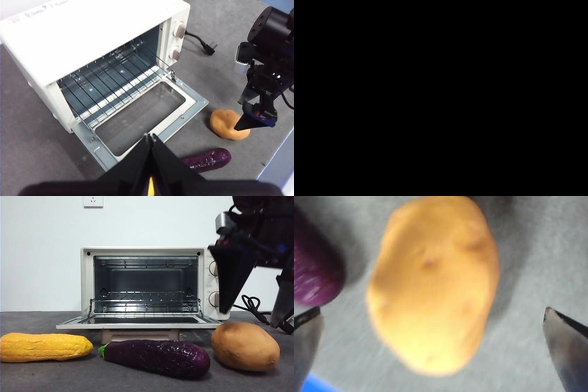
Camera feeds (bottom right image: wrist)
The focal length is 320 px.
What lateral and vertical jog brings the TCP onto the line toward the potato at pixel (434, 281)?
right: 0 millimetres; up: 11 millimetres
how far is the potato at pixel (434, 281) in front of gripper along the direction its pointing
10 millimetres
